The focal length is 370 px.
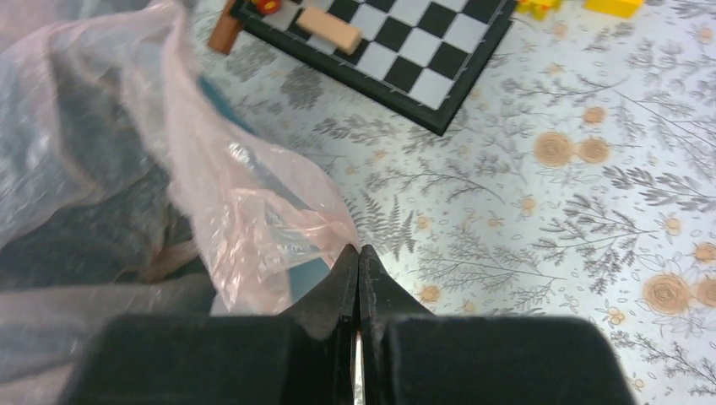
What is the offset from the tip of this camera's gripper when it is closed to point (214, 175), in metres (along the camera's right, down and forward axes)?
(-0.065, -0.032, 0.014)

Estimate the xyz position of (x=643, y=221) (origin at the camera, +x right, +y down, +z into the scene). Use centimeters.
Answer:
(29.1, 1.5, 37.2)

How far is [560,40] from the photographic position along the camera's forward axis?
0.408m

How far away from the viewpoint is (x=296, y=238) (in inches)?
6.19

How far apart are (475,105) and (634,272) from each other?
24.2 centimetres

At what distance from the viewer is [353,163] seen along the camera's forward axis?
449mm

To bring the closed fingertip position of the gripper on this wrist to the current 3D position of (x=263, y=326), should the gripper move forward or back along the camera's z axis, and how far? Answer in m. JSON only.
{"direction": "back", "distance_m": 0.116}

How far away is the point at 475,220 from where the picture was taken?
0.410 m

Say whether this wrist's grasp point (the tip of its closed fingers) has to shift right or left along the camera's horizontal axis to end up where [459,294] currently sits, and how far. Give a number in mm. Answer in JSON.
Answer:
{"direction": "right", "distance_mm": 110}

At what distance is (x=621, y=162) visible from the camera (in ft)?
1.254

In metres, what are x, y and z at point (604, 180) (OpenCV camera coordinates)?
(0.259, -0.028, 0.384)

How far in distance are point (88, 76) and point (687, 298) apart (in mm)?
535

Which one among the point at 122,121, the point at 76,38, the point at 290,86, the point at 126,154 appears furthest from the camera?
the point at 290,86

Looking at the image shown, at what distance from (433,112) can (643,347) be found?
12.58 inches

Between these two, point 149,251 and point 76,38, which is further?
point 149,251

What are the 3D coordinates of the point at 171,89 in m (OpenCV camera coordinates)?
(-0.091, -0.056, 0.174)

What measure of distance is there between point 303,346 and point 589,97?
46.0 cm

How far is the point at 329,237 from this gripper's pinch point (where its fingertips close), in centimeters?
1.6

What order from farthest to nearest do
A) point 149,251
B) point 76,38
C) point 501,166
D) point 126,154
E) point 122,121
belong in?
point 501,166, point 149,251, point 126,154, point 122,121, point 76,38

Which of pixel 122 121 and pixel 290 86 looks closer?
pixel 122 121

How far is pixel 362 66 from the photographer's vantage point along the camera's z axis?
41.8cm

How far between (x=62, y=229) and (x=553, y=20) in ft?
1.689

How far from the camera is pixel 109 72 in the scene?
0.213 meters

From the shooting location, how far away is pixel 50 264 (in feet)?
0.845

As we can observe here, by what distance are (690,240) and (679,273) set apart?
0.036 m

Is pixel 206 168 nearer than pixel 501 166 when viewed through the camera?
Yes

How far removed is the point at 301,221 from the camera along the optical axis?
0.520ft
